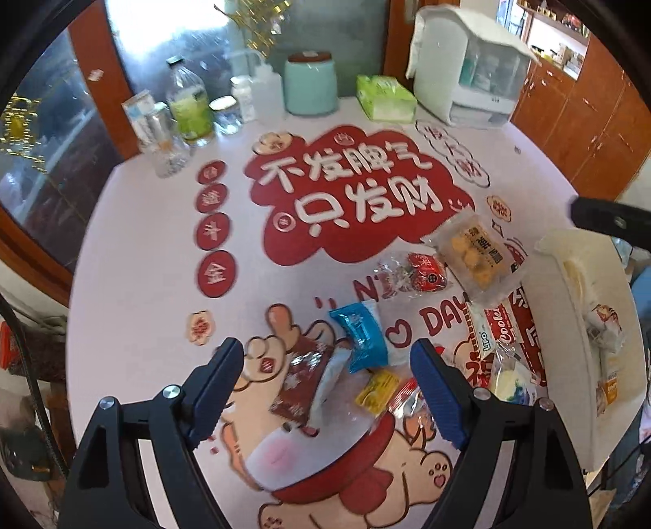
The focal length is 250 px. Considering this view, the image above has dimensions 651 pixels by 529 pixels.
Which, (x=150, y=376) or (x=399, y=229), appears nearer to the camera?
(x=150, y=376)

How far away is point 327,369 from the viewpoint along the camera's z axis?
21.5 cm

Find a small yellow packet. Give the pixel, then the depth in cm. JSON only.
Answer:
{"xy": [376, 387], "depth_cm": 20.4}

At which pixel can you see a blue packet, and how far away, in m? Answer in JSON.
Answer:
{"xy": [362, 334], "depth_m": 0.219}

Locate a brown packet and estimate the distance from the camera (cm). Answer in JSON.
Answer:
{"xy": [298, 383], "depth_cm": 21.0}

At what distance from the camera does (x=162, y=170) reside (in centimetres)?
36.6

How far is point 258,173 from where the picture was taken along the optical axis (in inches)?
14.01

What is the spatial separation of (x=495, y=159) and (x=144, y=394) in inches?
27.99

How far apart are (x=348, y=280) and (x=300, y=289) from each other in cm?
5.3

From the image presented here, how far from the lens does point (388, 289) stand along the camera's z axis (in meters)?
0.267

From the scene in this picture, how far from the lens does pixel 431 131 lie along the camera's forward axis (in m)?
0.423

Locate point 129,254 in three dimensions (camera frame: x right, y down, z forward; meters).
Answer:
(-0.293, -0.032, 0.294)

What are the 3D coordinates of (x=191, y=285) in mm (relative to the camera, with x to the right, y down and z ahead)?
(-160, 12, 271)

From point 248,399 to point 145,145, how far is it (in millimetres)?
513

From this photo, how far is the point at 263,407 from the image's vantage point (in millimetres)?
212

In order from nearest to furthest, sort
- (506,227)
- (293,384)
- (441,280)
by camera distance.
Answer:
(293,384), (441,280), (506,227)

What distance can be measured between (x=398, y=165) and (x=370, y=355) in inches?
11.94

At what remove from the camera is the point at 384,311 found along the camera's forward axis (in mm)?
256

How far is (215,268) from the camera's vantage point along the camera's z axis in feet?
0.922

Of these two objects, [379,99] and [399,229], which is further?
[379,99]
